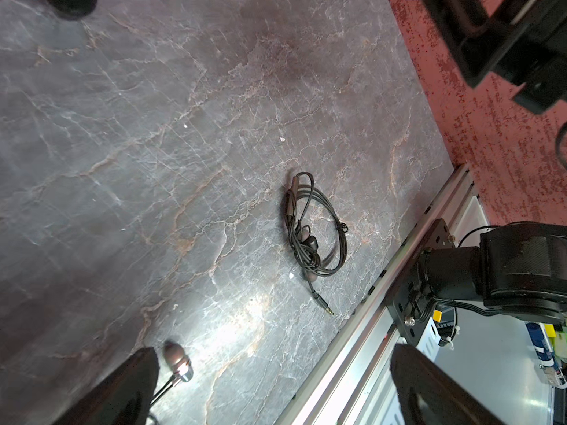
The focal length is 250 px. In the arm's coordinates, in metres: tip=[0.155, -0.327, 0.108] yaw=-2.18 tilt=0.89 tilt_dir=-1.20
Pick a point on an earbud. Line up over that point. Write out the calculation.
Earbud: pixel (176, 362)
Spot straight below the gripper: (195, 323)
Error right in the image ≈ -0.012 m
Error up in the image ≈ -0.022 m
Image right, in the arm's axes = (cos(yaw), sin(yaw)) = (cos(-2.18), sin(-2.18)) = (-0.572, -0.820)
Image up, in the arm's axes = (-sin(yaw), cos(yaw)) = (0.820, -0.572)
Move = error right × image right + error up × image up = -0.012 × (-0.572, -0.820) + (-0.022) × (0.820, -0.572) = (-0.011, 0.022) m
Target = tip + move = (0.155, -0.327) + (-0.011, 0.022) = (0.144, -0.305) m
Length of the move = √((-0.011)² + 0.022²) = 0.025 m
Lined up before the move (within 0.02 m)? 0.025 ≥ 0.02, so no
